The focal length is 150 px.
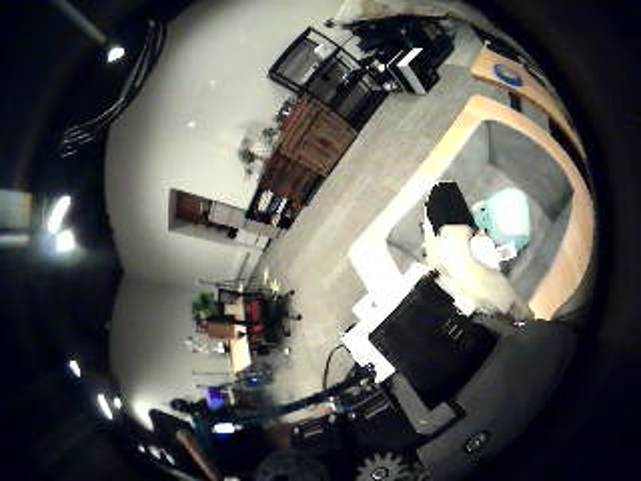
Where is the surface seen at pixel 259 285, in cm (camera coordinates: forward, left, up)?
(317.5, 133.7, -110.0)

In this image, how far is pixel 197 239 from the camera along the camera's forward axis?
8.149ft

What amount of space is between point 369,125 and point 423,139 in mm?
927

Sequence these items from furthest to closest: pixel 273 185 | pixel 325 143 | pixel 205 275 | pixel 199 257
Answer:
pixel 205 275
pixel 199 257
pixel 273 185
pixel 325 143

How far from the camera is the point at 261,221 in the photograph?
251.1 cm

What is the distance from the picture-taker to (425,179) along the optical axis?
0.29 metres

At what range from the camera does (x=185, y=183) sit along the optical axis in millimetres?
1772

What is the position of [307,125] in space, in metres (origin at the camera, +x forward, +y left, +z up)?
(1.572, 0.140, 1.349)

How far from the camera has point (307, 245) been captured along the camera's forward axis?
83.18 inches

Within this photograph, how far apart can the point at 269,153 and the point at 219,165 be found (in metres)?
0.77

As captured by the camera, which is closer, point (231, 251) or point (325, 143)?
point (325, 143)

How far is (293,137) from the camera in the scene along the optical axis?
1.63 meters

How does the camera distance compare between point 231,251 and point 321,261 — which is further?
point 231,251

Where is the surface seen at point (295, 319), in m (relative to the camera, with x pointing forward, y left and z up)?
(1.846, 0.313, -1.104)

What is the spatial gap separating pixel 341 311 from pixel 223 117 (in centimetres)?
272.8

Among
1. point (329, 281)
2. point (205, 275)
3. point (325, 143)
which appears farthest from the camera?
point (205, 275)

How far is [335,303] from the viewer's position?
144.8cm

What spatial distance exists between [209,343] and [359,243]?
3734 mm

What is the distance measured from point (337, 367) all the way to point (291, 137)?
252.2 cm

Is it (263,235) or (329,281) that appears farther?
(263,235)

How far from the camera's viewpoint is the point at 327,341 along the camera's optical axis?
4.503 feet

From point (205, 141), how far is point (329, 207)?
198.1 cm

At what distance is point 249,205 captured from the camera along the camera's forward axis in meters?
2.29
